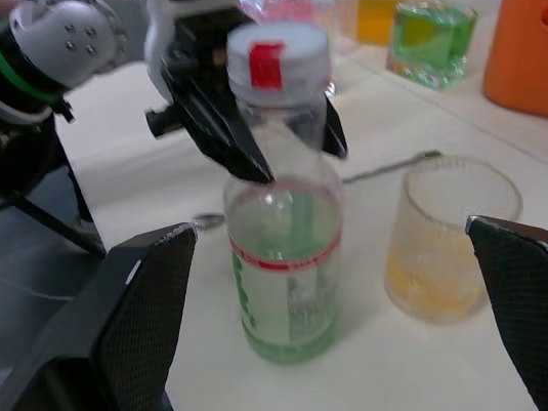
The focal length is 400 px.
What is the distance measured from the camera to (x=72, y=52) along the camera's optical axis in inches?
9.99

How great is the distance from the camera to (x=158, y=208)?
36.7 cm

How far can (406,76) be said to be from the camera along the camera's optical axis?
1.714ft

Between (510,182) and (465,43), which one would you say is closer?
(510,182)

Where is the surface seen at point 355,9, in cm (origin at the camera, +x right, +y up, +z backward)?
(11.8, 28.2, -56.7)

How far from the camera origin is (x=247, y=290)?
213 millimetres

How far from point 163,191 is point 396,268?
0.228m

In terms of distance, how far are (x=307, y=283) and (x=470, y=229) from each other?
11.2 centimetres

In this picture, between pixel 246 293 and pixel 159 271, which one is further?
pixel 246 293

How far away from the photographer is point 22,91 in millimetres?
269

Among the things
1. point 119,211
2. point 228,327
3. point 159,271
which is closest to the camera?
point 159,271

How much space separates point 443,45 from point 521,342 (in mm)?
473

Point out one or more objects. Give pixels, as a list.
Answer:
- glass (450,238)

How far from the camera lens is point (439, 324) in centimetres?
26.9

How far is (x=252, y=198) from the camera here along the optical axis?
0.574 ft

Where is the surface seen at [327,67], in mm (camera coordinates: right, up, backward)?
(19, 48, -138)

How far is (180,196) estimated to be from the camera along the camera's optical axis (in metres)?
0.378

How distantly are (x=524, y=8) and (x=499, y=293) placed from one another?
1.378ft
